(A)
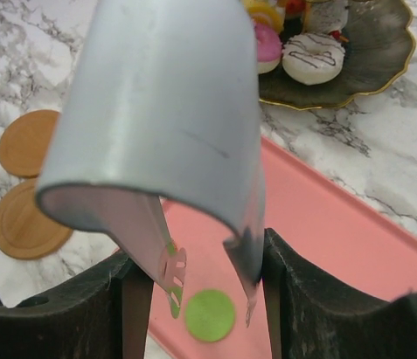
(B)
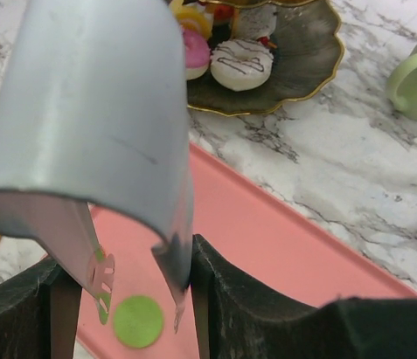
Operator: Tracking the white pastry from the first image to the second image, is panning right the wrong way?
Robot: yes
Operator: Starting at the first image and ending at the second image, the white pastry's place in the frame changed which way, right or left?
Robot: left
